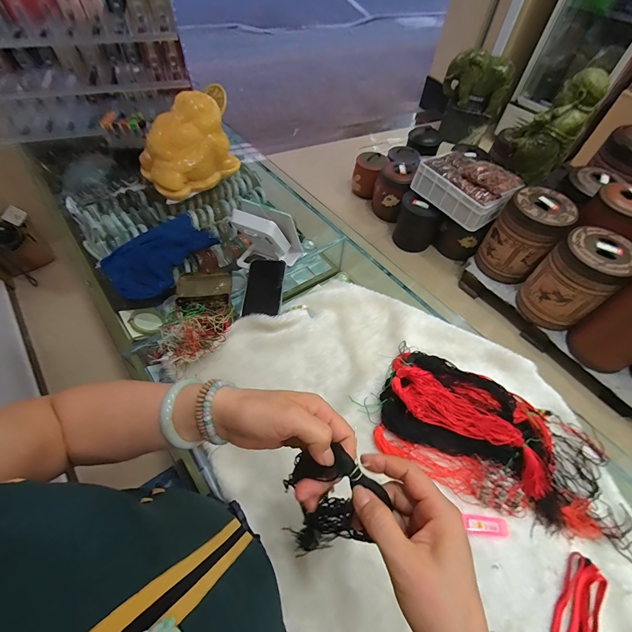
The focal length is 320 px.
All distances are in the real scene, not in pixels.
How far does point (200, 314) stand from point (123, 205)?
0.565m

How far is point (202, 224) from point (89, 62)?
644 millimetres

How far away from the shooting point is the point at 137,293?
2.242 ft

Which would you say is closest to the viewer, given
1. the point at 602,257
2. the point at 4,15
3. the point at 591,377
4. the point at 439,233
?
the point at 4,15

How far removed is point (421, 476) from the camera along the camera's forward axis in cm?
25.8

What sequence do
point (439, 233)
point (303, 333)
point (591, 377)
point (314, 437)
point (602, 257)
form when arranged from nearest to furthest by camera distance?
1. point (314, 437)
2. point (303, 333)
3. point (602, 257)
4. point (591, 377)
5. point (439, 233)

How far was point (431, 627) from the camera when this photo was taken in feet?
0.650

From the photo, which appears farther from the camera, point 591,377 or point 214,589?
point 591,377

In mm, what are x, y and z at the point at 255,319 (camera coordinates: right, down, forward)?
(-118, 6, 625)

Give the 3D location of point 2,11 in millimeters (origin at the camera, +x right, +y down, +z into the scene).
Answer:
(-845, -819, 860)

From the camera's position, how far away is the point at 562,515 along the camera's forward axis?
0.468 metres

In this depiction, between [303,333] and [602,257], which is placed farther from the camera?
[602,257]

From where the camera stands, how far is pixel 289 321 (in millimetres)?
636

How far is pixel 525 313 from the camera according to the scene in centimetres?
162.3

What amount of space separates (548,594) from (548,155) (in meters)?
1.751

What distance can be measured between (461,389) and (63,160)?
1.411 meters

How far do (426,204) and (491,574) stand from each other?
1.778m

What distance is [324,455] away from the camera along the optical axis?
25.1 centimetres

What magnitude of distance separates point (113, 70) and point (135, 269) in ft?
2.794

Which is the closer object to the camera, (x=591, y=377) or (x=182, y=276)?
(x=182, y=276)

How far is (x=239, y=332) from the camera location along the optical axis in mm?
617

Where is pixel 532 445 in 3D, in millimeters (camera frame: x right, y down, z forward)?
(340, 203, 503)

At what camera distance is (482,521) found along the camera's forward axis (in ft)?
1.515
